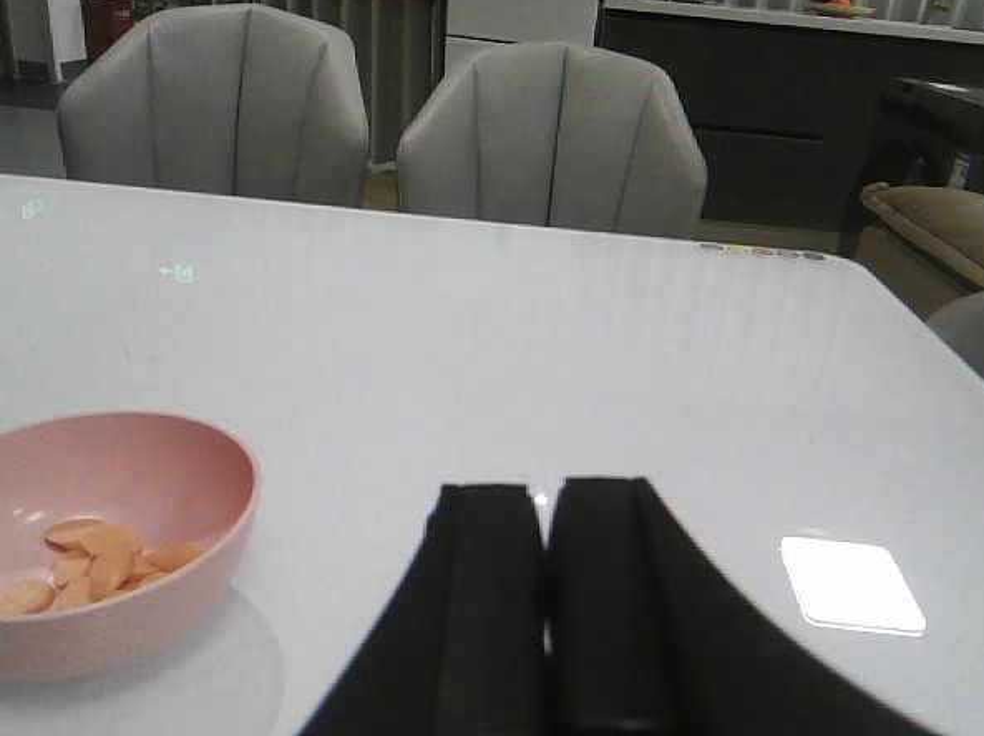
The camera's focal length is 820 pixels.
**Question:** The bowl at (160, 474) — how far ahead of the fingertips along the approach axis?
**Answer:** roughly 0.231 m

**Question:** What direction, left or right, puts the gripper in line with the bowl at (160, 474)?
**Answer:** left

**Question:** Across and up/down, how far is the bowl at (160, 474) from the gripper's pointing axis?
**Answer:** left by 0.174 m and down by 0.130 m

